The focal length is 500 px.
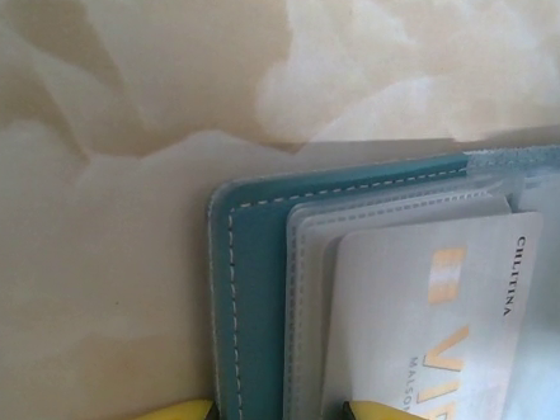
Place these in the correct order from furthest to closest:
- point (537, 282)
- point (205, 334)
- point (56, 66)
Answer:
1. point (537, 282)
2. point (205, 334)
3. point (56, 66)

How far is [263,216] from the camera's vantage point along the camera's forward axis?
0.080 metres

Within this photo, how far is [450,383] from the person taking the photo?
0.106 metres

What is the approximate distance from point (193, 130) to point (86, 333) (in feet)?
0.116

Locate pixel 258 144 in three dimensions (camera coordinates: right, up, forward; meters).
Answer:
(-0.004, 0.011, 0.083)

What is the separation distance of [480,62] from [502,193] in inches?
1.08

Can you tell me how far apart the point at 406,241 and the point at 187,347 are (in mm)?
43

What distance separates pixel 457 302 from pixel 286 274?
0.133 feet

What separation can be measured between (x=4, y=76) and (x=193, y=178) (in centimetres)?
2.9

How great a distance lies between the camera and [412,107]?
9.8cm

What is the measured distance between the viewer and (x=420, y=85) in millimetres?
98

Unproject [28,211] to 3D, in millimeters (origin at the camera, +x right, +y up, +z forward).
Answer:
(-34, 0, 68)

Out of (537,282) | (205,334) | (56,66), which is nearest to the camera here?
(56,66)

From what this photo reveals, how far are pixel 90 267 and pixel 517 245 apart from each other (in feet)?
0.282

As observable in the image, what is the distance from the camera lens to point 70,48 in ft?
0.217

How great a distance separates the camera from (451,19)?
98mm

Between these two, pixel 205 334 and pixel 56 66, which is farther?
pixel 205 334

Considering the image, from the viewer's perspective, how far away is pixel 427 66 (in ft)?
0.321

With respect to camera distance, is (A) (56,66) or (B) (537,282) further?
(B) (537,282)

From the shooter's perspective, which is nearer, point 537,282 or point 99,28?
point 99,28

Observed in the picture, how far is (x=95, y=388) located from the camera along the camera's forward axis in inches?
3.08

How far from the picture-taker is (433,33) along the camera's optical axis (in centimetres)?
9.7

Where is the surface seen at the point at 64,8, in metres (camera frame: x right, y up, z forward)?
(-0.027, 0.026, 0.065)
